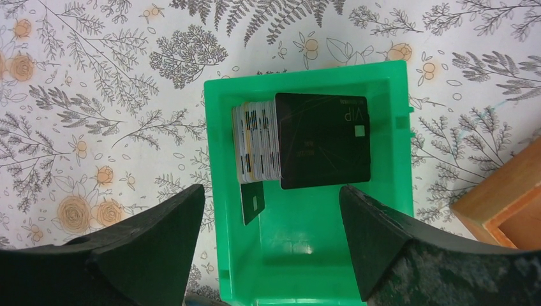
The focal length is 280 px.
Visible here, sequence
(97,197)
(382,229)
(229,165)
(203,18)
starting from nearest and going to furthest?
1. (382,229)
2. (229,165)
3. (203,18)
4. (97,197)

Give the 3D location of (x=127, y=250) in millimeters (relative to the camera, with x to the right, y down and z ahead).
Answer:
(-39, 25, 73)

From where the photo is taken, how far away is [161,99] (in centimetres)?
26.1

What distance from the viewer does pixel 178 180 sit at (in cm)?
26.3

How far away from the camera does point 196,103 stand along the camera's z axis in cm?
25.6

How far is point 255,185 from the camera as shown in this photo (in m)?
0.227

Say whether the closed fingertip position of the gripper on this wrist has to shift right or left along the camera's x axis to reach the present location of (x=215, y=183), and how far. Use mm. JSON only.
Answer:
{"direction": "left", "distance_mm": 36}

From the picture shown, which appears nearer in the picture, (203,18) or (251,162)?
(251,162)

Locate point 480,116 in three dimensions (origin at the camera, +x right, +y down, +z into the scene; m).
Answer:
(0.167, -0.032, 0.220)

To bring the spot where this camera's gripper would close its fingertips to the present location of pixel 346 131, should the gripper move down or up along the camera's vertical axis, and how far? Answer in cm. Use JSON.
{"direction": "up", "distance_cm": 3.7}

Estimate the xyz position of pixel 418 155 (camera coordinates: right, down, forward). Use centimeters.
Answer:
(12.1, -0.1, 22.9)

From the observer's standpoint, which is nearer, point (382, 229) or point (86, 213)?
point (382, 229)

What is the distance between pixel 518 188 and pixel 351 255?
0.142 meters

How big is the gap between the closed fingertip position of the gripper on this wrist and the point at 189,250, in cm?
5.1

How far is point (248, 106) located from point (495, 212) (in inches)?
7.05

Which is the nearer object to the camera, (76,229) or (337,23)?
(337,23)

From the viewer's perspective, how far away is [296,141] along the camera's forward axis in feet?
0.588

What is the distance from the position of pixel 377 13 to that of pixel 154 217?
23.1 cm

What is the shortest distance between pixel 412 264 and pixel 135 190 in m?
0.263

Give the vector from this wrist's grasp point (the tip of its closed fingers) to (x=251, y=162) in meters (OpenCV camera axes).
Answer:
(-0.014, -0.014, 0.040)

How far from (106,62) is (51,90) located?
6.8 centimetres

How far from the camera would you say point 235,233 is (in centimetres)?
18.5

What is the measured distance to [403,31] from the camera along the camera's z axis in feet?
0.737

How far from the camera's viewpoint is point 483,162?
221 millimetres

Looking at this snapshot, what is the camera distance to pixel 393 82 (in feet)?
0.507

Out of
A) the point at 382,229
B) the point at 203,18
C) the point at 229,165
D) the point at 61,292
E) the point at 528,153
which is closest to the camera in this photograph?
the point at 61,292

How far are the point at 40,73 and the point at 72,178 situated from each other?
0.368 feet
